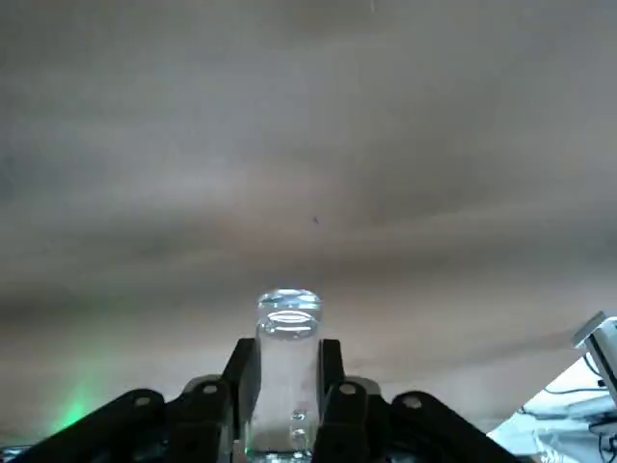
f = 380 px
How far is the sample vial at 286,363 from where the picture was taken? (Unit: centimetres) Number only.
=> 14.2
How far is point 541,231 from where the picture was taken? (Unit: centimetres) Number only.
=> 26.3
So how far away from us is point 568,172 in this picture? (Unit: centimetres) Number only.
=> 22.0
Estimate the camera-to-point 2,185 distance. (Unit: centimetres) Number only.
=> 21.3
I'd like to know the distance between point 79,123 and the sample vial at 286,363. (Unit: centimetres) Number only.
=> 15.4
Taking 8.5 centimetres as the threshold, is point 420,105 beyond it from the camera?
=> Yep
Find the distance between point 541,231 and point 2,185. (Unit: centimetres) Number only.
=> 34.5
